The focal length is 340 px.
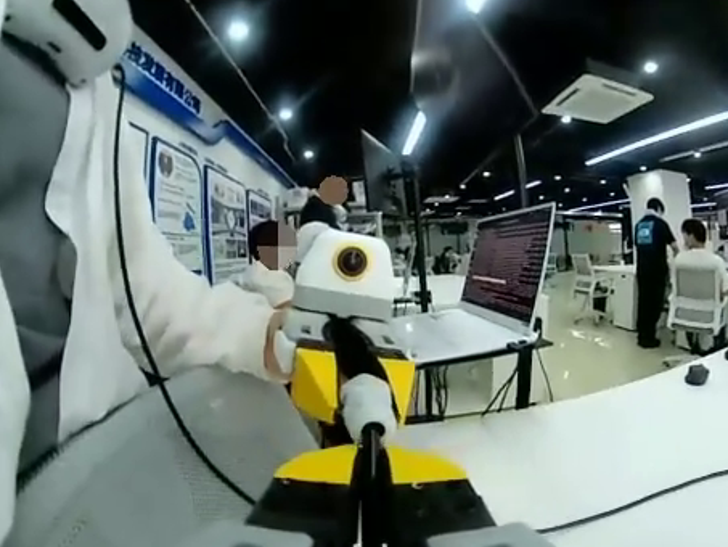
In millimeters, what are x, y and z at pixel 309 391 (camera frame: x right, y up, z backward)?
(-27, -57, -157)

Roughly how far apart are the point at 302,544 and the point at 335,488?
0.03m

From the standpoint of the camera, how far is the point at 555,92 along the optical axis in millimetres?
2505

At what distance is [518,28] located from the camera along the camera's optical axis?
200.3 centimetres

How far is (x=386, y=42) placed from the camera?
2.48 m

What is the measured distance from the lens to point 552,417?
517mm

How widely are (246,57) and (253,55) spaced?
64mm

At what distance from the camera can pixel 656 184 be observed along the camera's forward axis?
13.477 ft

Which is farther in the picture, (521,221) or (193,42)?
(193,42)

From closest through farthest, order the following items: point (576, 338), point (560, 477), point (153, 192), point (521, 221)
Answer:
point (560, 477) → point (521, 221) → point (153, 192) → point (576, 338)

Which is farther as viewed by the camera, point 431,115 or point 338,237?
point 431,115

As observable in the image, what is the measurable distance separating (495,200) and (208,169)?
387.8 centimetres

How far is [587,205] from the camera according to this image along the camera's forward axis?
16.566 ft

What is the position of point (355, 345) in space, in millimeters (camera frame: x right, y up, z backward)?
(-5, -47, -222)

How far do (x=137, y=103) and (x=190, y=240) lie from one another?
1.08 meters

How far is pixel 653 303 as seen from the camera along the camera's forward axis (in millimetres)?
2464

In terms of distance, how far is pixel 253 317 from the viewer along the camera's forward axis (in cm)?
33.5
